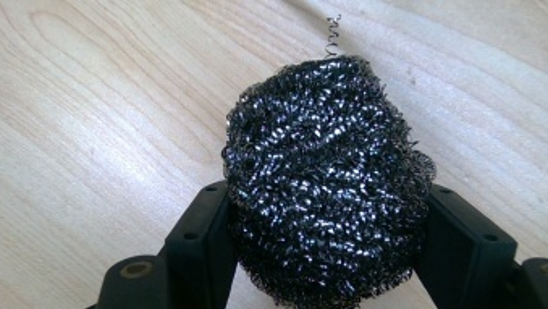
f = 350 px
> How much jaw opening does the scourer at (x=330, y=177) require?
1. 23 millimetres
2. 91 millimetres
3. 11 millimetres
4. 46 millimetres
4
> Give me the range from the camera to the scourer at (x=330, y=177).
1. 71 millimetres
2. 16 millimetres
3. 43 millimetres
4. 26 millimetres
1
